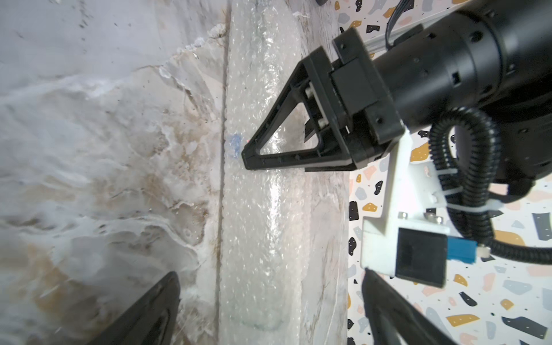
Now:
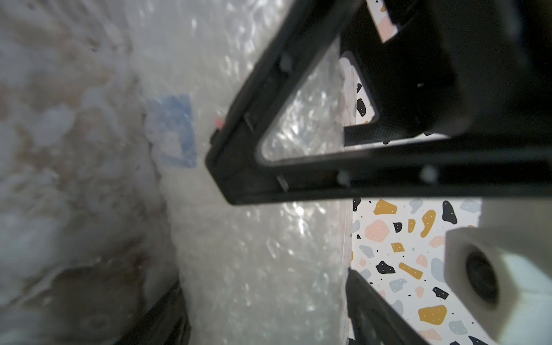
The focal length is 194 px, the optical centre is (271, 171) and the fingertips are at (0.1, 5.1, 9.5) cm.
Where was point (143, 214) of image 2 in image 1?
[210, 191]
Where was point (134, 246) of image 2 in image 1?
[204, 204]
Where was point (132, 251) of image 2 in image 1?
[203, 206]
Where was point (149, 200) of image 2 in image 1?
[213, 186]
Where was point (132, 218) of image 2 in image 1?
[206, 191]
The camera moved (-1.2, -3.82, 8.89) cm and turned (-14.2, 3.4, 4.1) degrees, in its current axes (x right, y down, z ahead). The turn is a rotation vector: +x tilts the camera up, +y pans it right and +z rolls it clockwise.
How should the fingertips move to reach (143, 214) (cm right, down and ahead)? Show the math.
In image 1: (210, 191)
Lens distortion: small
Corrected for the turn = (210, 191) rotated by (14.2, -3.4, -4.1) degrees = (197, 147)
Disparity in y = 147 - 214 = -67 px
Pixels from centre = 147 - 171 = -24 px
Depth = (focal length * move down - pixels from centre * move ahead) / disparity = (194 * (-3.82) - (-24) * 8.89) / (-67) = (-741.08 - (-213.36)) / (-67) = -527.72 / (-67) = 7.9 cm
Right of the camera = (x - centre x) * depth / focal length = (143 - 271) * 7.9 / 194 = -5.2 cm
Down from the camera = (y - centre y) * depth / focal length = (214 - 171) * 7.9 / 194 = 1.8 cm
Offset = (right, down, depth) - fingertips = (-5.2, 1.8, 7.9) - (0.1, 5.1, 9.5) = (-5.3, -3.3, -1.6) cm
Between the fingers? no
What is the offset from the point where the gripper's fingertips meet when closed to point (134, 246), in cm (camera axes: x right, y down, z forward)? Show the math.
In image 1: (204, 204)
Lens distortion: small
Corrected for the turn = (204, 204) rotated by (14.2, -3.4, -4.1) degrees = (193, 161)
Disparity in y = 161 - 246 = -85 px
Pixels from centre = 161 - 171 = -10 px
Depth = (focal length * move down - pixels from centre * move ahead) / disparity = (194 * (-3.82) - (-10) * 8.89) / (-85) = (-741.08 - (-88.9)) / (-85) = -652.18 / (-85) = 7.7 cm
Right of the camera ≈ -5.4 cm
Down from the camera ≈ 2.8 cm
Offset = (right, down, depth) - fingertips = (-5.4, 2.8, 7.7) - (0.1, 5.1, 9.5) = (-5.5, -2.3, -1.8) cm
Between the fingers? no
